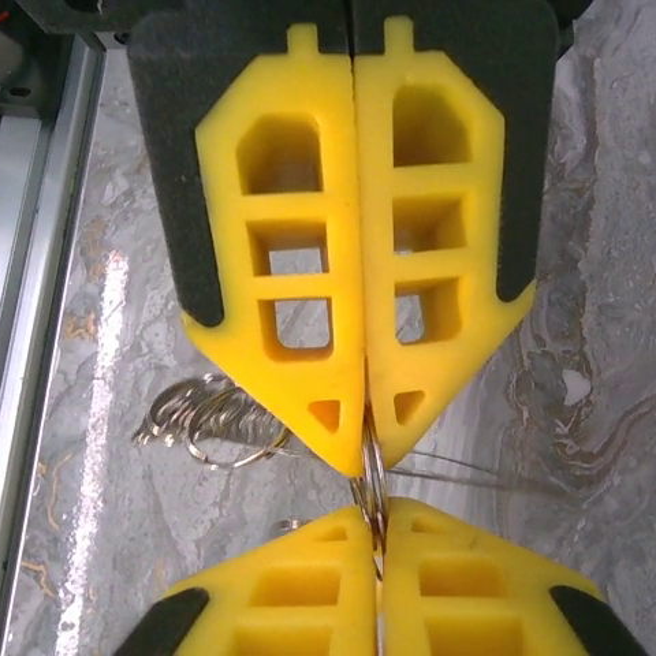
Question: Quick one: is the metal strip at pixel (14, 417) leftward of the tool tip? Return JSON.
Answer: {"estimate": true}

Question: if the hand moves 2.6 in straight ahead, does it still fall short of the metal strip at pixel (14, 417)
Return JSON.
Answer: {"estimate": true}

